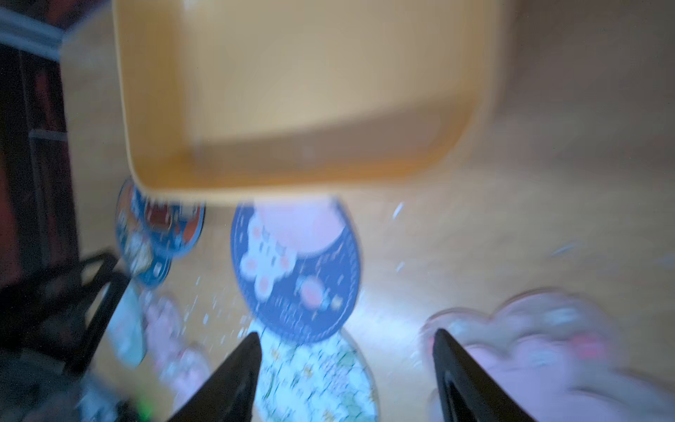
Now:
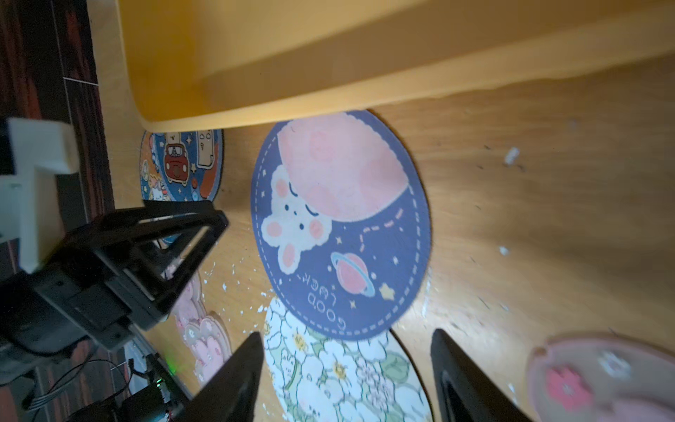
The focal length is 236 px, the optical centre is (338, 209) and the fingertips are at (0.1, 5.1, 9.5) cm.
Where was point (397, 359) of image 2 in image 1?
[348, 349]
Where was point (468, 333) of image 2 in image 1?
[388, 322]
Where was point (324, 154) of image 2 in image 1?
[288, 205]
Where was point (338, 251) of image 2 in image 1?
[302, 275]
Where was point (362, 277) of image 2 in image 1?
[320, 293]
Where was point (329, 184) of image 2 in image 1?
[293, 227]
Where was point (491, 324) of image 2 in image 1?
[400, 313]
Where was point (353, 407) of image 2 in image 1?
[319, 398]
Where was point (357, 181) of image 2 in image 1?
[312, 224]
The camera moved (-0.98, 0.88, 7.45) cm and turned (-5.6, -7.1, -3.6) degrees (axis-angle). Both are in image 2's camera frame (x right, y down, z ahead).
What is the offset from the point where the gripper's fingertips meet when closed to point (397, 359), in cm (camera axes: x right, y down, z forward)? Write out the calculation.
Same point in image 1: (348, 349)
Lens distortion: small
Without the rotation = (348, 349) rotated by (5.6, 7.1, 3.6) degrees = (369, 322)
Parallax in y = 322 - 359 = -37 px
Pixels from centre = 322 - 209 = 113 px
Depth = (focal length × move down - pixels from centre × move ahead) / parallax = (236 × 0.88 - 113 × 7.45) / (-37) = (207.68 - 841.85) / (-37) = -634.17 / (-37) = 17.1 cm
Right of the camera ≈ 4.2 cm
Down from the camera ≈ 10.1 cm
From the fingertips = (right, down, depth) - fingertips = (4.2, 10.1, 17.1) - (0.1, 5.1, 9.5) = (4.1, 5.0, 7.6) cm
Between the fingers? no
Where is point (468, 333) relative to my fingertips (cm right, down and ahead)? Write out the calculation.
Same point in image 1: (388, 322)
Lens distortion: small
Without the rotation = (388, 322) rotated by (5.6, 7.1, 3.6) degrees = (410, 302)
Parallax in x = 410 - 468 = -58 px
Pixels from centre = 410 - 338 = 72 px
Depth = (focal length × move right - pixels from centre × move ahead) / parallax = (236 × (-0.98) - 72 × 7.45) / (-58) = (-231.28 - 536.4) / (-58) = -767.68 / (-58) = 13.2 cm
Right of the camera ≈ 7.3 cm
Down from the camera ≈ 6.4 cm
From the fingertips = (right, down, depth) - fingertips = (7.3, 6.4, 13.2) - (0.1, 5.1, 9.5) = (7.2, 1.3, 3.7) cm
Between the fingers? no
